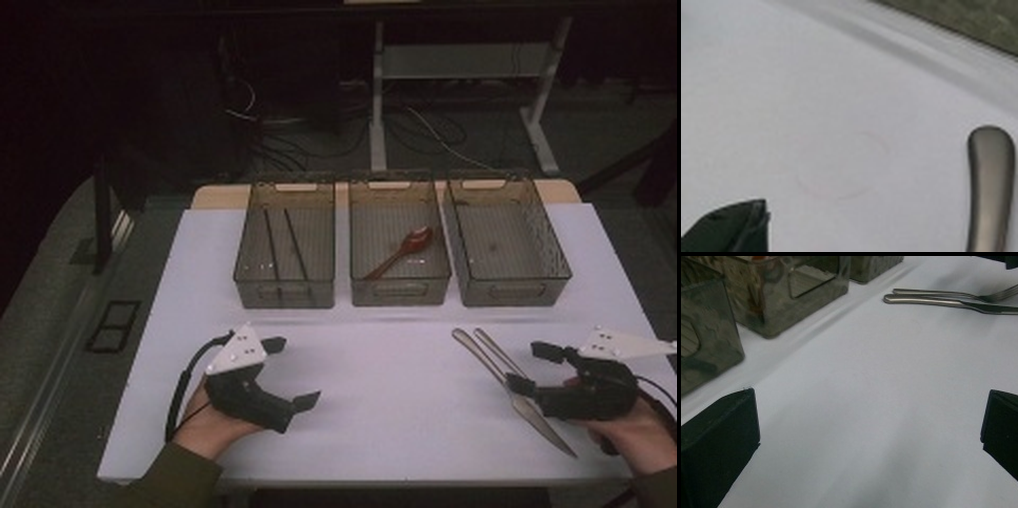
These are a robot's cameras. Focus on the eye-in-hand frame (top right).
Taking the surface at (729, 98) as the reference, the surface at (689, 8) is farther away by 83 millimeters.
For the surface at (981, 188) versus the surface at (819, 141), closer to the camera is the surface at (981, 188).
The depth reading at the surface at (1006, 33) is 253 millimeters.
